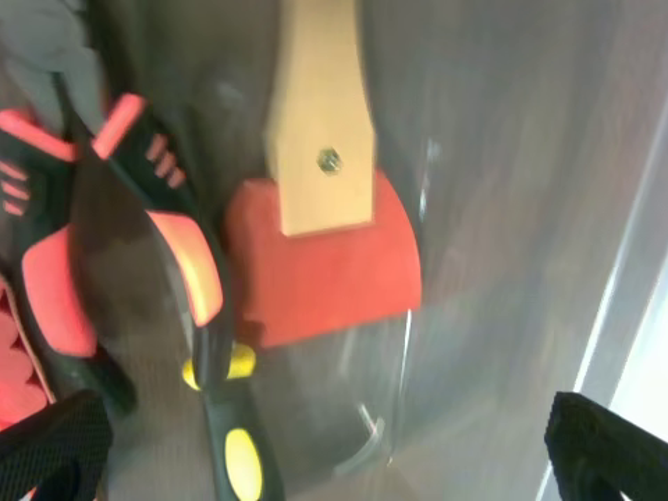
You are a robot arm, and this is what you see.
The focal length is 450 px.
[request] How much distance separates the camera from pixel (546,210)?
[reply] Approximately 24.4 cm.
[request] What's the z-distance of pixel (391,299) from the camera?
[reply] 19.9 cm from the camera.
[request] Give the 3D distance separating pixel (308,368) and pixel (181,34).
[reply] ~14.4 cm
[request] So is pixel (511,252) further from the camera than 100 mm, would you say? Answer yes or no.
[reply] Yes
